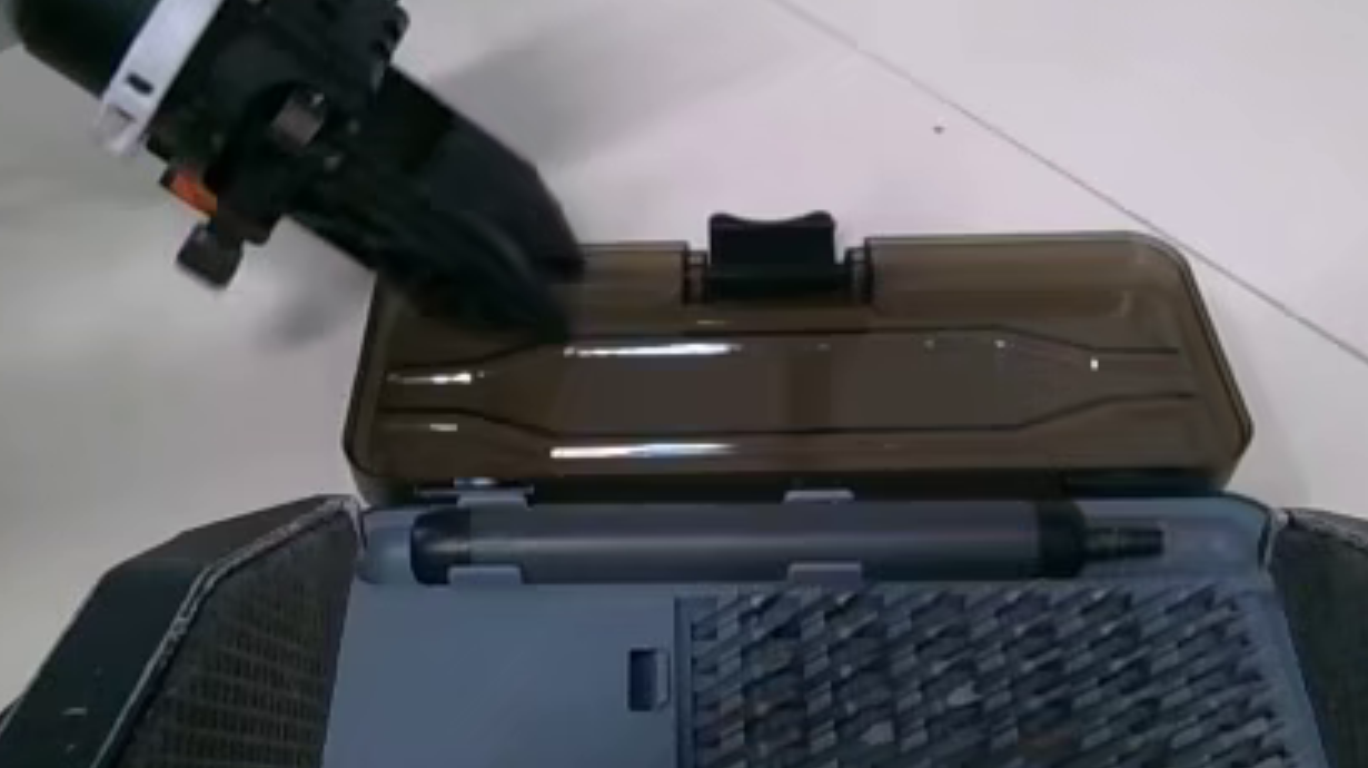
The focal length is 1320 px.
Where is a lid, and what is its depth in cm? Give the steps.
Pixel: (759, 362)
Endpoints: (364, 359), (1218, 351)
Apparent size = sqrt((1218 - 364)^2 + (359 - 351)^2) = 854 px
True size: about 21.0 cm
Depth = focal length * true size / apparent size = 1320 * 21.0 / 854 = 32.5 cm
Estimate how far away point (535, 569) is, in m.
0.28
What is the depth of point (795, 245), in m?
0.34
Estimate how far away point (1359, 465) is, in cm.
30.3
